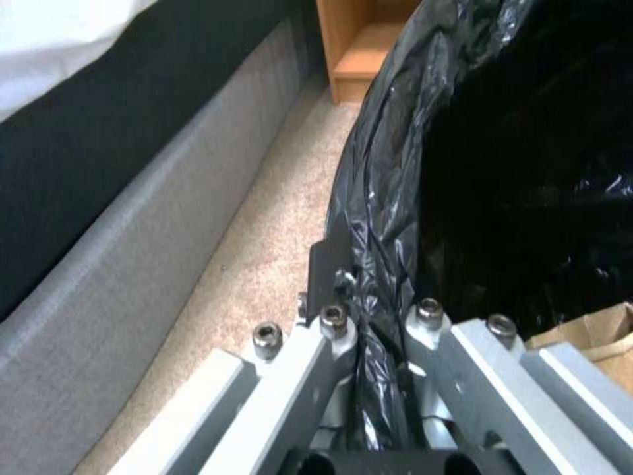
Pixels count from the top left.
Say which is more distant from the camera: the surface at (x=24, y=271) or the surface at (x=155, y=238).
surface at (x=155, y=238)
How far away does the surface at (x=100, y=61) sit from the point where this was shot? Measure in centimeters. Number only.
38.9
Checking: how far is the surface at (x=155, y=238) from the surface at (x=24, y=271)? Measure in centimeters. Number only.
15.8
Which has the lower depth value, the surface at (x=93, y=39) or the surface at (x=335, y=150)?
surface at (x=93, y=39)
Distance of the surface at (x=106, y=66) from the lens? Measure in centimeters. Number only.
39.7
